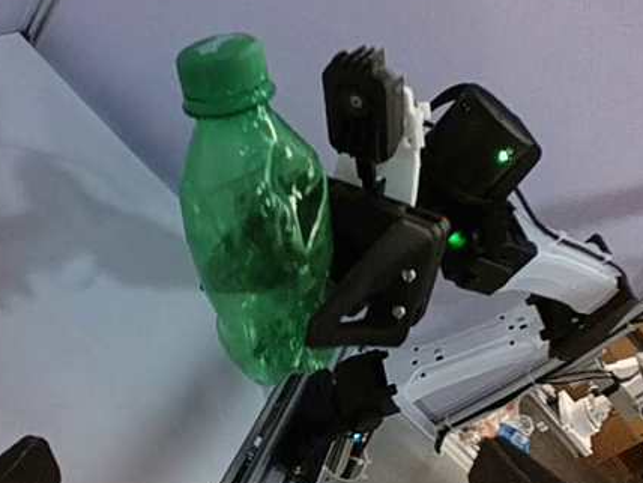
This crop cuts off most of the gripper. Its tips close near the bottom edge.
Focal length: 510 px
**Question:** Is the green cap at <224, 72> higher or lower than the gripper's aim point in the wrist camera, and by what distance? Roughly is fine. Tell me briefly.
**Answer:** Estimate: 61 millimetres up.

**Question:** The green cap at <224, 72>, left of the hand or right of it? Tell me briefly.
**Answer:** I'm going with left.

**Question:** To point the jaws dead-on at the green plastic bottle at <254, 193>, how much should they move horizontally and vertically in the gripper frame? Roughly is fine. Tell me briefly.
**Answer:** Move 3 millimetres to the left and 21 millimetres up.

